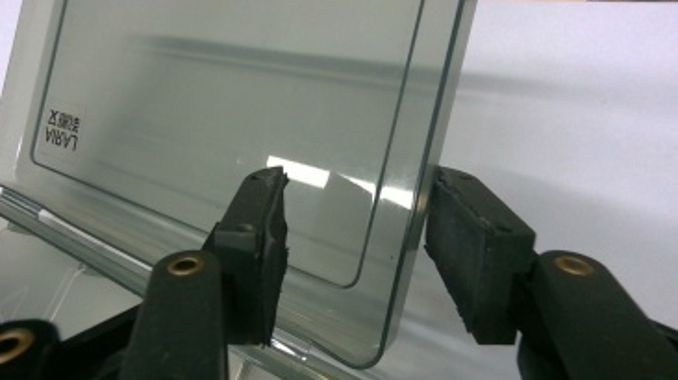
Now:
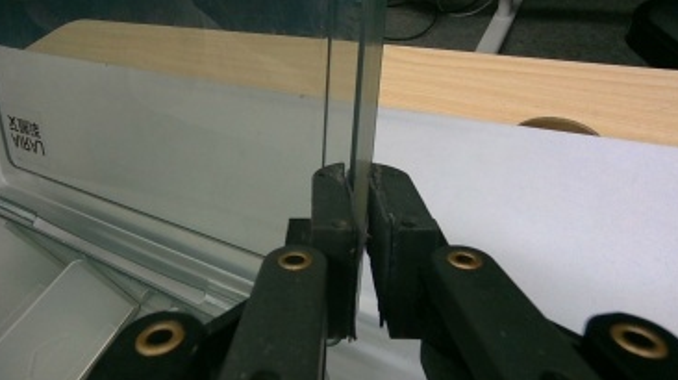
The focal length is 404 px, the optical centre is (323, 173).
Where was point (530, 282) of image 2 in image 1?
[613, 234]
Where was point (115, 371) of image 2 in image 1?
on the gripper
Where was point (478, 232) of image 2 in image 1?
[543, 169]
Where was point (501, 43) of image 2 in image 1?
out of view
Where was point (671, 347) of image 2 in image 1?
on the gripper
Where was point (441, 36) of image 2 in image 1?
out of view
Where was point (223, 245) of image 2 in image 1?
hidden
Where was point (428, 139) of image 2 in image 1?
[472, 39]
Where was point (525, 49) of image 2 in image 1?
out of view
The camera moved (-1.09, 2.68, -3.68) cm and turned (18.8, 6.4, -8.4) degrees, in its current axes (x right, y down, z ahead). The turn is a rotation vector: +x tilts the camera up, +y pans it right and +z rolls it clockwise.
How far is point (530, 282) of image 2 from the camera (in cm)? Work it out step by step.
Match in image 1: (613, 234)
Lens distortion: small
With the camera's turn undone = (613, 234) rotated by (-18.8, -6.4, 8.4) degrees = (558, 415)
Parallax in y = 415 - 282 = 133 px
Pixels from centre = 415 - 173 = 242 px
Depth = (focal length * move down - pixels from centre * move ahead) / parallax = (404 * 2.68 - 242 * (-3.68)) / 133 = (1082.72 - (-890.56)) / 133 = 1973.28 / 133 = 14.8 cm
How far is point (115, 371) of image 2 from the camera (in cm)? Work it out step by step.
Match in image 1: it moves with the camera, so can't triangulate
Estimated depth ≈ 5.0 cm
